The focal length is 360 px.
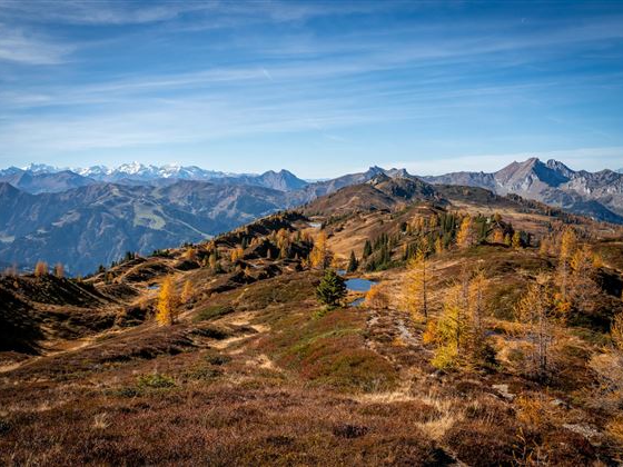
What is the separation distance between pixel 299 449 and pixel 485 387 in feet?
52.3

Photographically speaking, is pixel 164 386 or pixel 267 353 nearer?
pixel 164 386

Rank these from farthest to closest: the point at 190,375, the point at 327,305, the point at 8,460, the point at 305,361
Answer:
1. the point at 327,305
2. the point at 305,361
3. the point at 190,375
4. the point at 8,460

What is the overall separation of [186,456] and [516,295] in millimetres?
84348

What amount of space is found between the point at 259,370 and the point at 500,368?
19.5 meters

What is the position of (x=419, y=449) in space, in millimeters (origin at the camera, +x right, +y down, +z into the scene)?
(3208, 6424, 10712)

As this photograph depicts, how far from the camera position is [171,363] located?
114 feet

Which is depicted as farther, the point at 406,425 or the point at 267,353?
the point at 267,353

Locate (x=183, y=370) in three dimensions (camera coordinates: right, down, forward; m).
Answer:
(-10.19, 10.96, 28.73)

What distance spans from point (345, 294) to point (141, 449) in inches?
2275

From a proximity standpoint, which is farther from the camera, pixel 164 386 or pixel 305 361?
pixel 305 361

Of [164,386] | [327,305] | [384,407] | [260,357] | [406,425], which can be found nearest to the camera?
[406,425]

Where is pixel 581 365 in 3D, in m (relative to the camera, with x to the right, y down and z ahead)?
(31.29, 15.38, 42.03)

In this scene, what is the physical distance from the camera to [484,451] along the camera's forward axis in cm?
1127

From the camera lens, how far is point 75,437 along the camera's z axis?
11.2 meters

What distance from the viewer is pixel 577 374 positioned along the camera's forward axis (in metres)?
35.8

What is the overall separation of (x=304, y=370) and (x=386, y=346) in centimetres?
764

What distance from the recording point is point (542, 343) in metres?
30.9

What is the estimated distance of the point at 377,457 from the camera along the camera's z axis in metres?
10.0

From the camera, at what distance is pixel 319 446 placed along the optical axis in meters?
10.7

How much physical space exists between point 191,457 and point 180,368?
22128 mm

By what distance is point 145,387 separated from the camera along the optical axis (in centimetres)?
2018

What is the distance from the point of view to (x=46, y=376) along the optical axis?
30.9m
